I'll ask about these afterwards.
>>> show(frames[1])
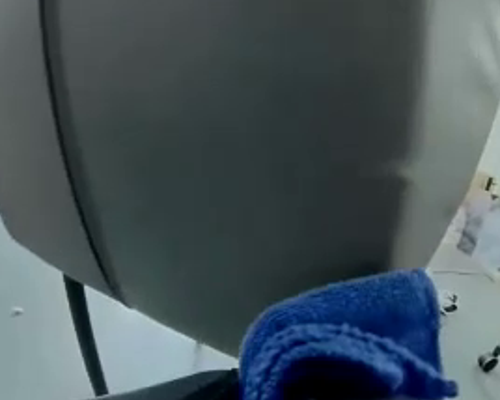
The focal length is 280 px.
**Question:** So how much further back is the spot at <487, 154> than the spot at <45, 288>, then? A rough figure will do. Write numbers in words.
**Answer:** One hundred eighty-nine centimetres.

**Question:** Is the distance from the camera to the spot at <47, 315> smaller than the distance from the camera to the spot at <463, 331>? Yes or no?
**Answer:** Yes.

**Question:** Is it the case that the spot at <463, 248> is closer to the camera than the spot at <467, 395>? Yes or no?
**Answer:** No.

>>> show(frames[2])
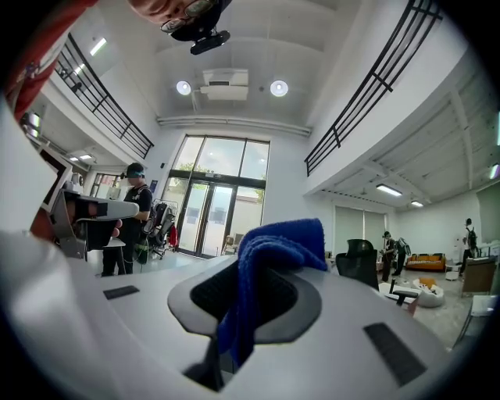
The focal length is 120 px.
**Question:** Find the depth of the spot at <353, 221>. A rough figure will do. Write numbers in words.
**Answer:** Three hundred fifty centimetres.

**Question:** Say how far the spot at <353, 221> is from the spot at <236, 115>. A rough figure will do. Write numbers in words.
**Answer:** Five hundred ninety-five centimetres.

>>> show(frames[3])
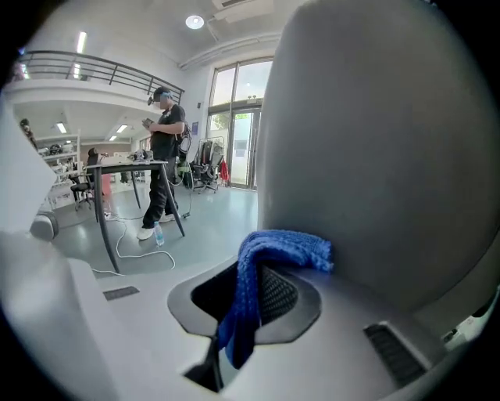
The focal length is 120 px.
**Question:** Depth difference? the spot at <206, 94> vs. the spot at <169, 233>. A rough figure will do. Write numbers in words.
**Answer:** Two hundred three centimetres.

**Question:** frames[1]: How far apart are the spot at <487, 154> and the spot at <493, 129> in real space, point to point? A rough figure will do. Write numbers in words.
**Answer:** Thirty centimetres.

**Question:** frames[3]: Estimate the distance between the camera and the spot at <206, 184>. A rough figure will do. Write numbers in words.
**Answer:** Three hundred five centimetres.

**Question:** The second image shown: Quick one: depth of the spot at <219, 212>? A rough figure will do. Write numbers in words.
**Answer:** Three hundred sixty-three centimetres.

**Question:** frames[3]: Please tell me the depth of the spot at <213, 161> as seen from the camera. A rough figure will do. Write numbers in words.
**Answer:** Two hundred seventy-three centimetres.

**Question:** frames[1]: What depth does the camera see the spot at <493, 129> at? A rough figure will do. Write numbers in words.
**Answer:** Two hundred sixty-seven centimetres.

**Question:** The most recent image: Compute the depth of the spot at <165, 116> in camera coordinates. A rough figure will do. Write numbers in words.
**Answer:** Ninety-four centimetres.

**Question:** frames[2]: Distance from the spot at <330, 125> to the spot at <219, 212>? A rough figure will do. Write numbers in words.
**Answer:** Four hundred eleven centimetres.

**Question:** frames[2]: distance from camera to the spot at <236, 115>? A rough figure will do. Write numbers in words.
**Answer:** Four hundred four centimetres.

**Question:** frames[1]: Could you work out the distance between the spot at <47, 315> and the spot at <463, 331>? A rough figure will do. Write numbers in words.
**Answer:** One hundred fifty-five centimetres.

